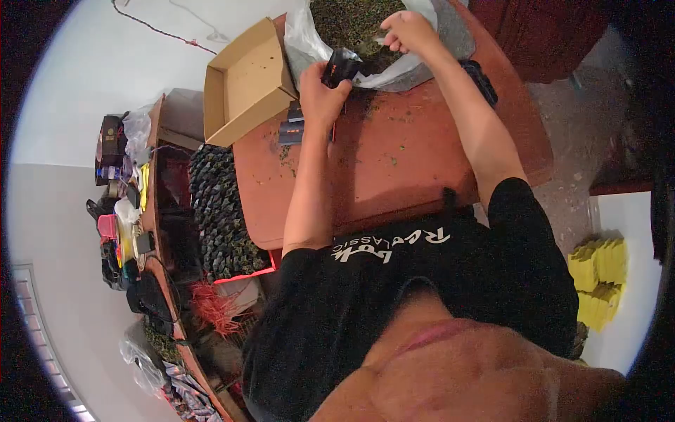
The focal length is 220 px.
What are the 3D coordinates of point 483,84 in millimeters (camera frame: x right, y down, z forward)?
(294, -253, 308)

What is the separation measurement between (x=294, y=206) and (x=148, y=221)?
0.721 meters

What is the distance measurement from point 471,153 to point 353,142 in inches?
8.98

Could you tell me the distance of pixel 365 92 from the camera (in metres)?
0.404

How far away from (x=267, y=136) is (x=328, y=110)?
9.19 inches

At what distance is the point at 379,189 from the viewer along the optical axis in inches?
16.16

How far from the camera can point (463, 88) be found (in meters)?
0.234

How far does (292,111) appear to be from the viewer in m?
0.447

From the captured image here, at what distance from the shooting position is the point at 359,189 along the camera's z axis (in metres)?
0.424

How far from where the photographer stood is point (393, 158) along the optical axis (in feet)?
1.305

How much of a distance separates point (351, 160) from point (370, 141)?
55mm

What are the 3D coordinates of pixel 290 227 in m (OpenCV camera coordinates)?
(-0.082, 0.030, 0.362)

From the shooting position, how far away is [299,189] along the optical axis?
1.146 ft

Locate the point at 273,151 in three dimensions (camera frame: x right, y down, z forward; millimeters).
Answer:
(-154, -140, 488)

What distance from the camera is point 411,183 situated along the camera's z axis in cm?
38.9

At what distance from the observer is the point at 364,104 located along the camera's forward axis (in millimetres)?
405

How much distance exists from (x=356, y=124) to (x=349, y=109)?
0.124 ft

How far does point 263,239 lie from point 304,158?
29.8cm
